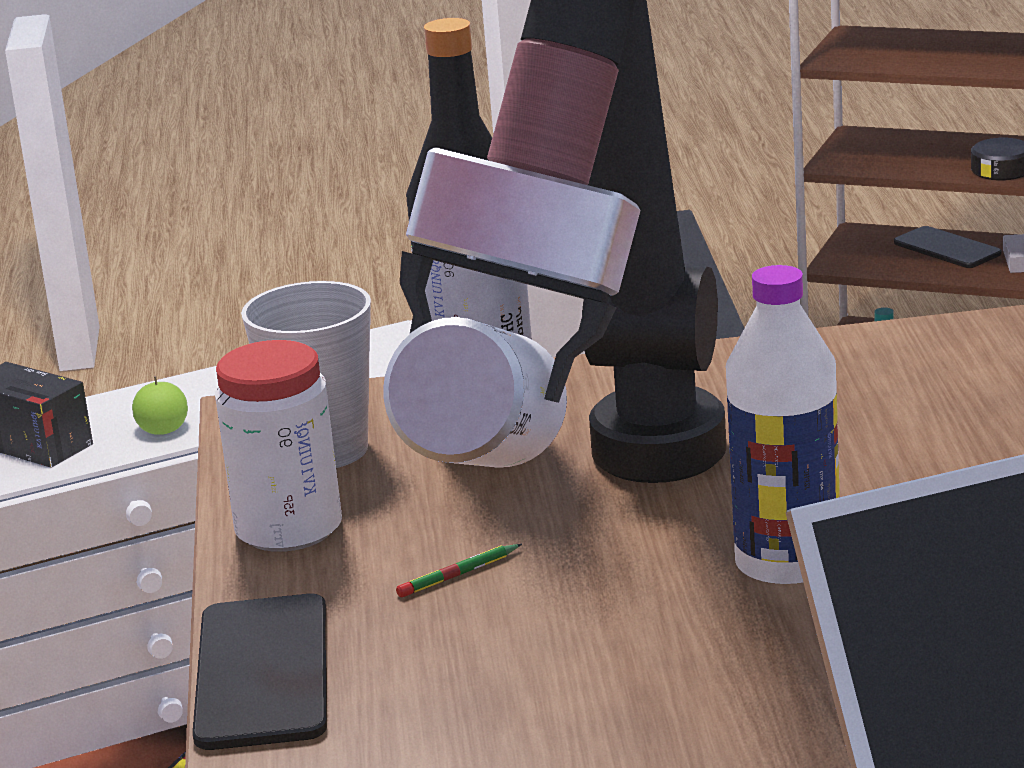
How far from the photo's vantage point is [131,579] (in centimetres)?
276.0

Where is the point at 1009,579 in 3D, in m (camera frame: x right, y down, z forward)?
(0.250, 0.098, 1.279)

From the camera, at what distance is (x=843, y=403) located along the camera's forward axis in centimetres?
179.2

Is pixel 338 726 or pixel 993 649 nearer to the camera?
pixel 993 649

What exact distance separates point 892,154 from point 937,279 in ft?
0.633

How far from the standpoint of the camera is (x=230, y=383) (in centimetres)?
161.4

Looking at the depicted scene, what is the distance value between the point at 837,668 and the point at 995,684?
0.083 metres

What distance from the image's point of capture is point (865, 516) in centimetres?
126.7

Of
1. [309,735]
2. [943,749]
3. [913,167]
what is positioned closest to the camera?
[943,749]

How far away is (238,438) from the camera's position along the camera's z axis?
1.625 m

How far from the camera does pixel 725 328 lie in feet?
10.714

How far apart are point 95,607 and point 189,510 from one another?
14.6cm

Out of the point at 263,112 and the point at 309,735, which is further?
the point at 263,112

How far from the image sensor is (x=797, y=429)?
152.5cm

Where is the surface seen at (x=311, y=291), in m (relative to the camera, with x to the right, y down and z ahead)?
(-0.140, -0.065, 1.783)

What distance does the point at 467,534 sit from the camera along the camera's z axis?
5.447 ft

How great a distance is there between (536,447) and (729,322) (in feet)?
6.360
